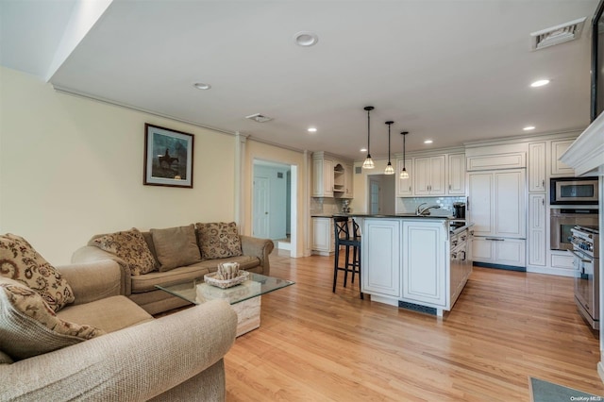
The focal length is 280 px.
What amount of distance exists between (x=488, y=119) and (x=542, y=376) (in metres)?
3.23

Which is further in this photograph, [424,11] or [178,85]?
[178,85]

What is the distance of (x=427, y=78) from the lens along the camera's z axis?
266 cm

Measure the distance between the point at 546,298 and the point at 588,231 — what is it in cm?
128

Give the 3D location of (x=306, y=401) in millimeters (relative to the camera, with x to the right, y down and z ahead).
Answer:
(26, 1218, 1675)

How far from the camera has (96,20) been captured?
183 centimetres

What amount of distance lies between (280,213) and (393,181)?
3771mm

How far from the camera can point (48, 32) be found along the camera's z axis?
2.38 meters

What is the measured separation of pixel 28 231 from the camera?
2.72 metres

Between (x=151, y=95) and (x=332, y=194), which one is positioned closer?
(x=151, y=95)

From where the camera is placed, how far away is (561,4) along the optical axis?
65.7 inches

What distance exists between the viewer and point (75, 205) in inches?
118

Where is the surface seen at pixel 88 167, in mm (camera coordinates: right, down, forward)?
(-2403, -377, 3100)

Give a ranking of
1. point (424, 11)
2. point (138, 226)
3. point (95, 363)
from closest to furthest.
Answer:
1. point (95, 363)
2. point (424, 11)
3. point (138, 226)

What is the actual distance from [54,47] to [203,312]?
9.58ft

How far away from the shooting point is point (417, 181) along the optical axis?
621 cm

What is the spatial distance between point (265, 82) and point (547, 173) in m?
4.98

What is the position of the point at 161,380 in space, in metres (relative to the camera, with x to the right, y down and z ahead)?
(-0.51, 0.66, 1.01)

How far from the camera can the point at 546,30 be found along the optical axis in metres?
1.90

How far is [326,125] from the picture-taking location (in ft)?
13.9

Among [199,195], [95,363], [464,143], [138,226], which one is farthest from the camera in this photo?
[464,143]

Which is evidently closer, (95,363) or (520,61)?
(95,363)

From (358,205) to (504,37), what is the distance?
5610mm
